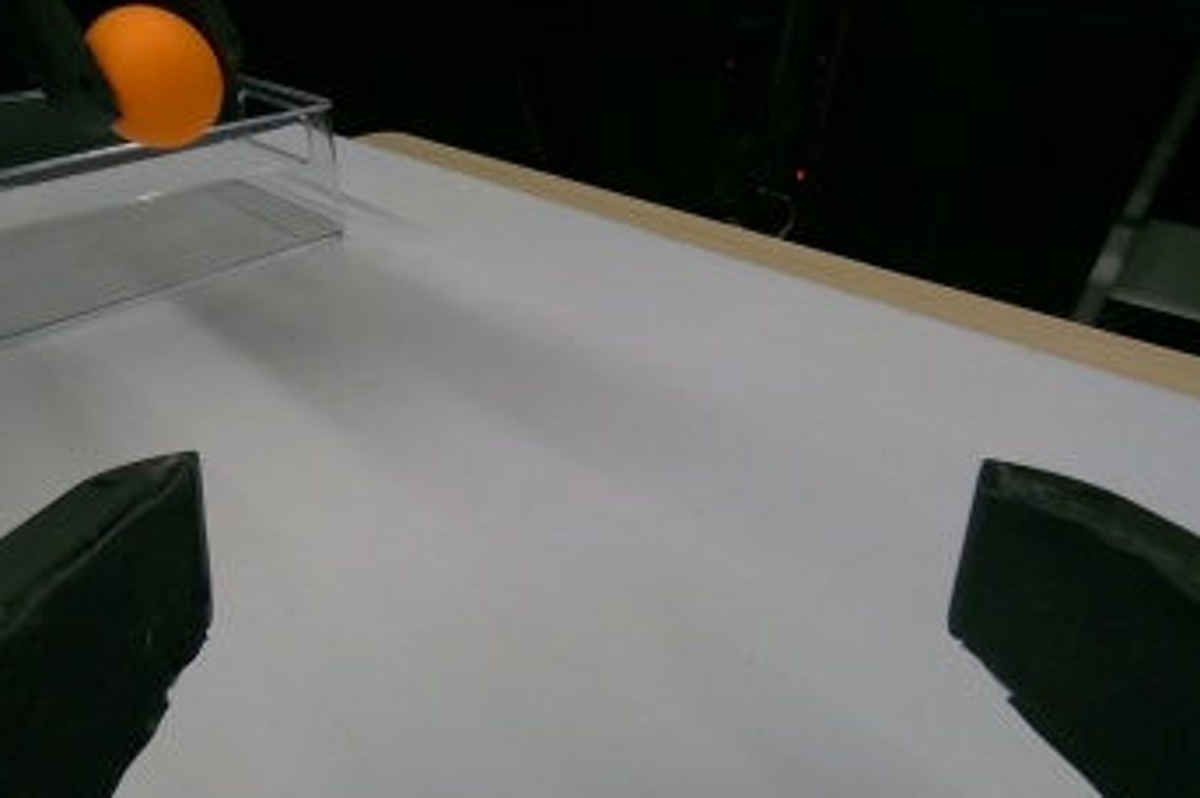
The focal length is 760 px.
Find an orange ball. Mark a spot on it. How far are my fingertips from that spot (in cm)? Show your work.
Where the fingertips would meet: at (562, 463), depth ≈ 11.2 cm
Orange ball: at (152, 47), depth ≈ 21.9 cm
Ahead = object depth - fingertip depth = 21.9 - 11.2 = 10.7 cm
Right of the fingertips ≈ -11.1 cm
Down from the fingertips ≈ -11.5 cm
Distance = √(ahead² + right² + down²) = √(10.7² + (-11.1)² + (-11.5)²) = 19.2 cm
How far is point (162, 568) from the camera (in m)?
0.07
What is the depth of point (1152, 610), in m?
0.07
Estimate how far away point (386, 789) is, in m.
0.18
